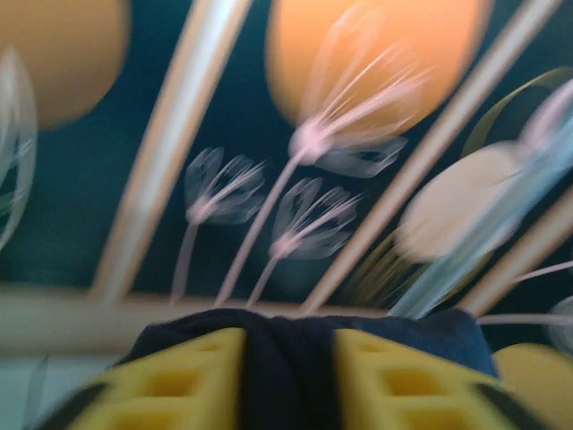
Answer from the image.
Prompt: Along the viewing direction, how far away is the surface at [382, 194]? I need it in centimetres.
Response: 54.1 cm

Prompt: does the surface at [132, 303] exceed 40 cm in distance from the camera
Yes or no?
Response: yes

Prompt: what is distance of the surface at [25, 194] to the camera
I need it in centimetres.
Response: 35.1 cm

